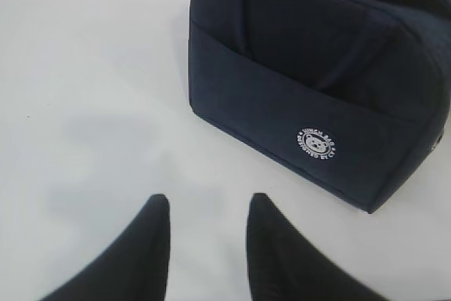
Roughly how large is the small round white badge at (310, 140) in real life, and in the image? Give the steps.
Actual span ≈ 3.4 cm
Edge pixels: (298, 132), (333, 155)
Span in the image = sqrt((333 - 298)^2 + (155 - 132)^2) = 42 px
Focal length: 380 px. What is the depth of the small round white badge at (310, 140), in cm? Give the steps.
Depth = focal length * actual span / span in the image = 380 * 3.4 / 42 = 30.8 cm
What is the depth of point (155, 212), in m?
0.102
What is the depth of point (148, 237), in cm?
8.9
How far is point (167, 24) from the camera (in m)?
0.538
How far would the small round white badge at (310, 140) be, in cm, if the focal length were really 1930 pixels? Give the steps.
Depth = focal length * actual span / span in the image = 1930 * 3.4 / 42 = 156.2 cm
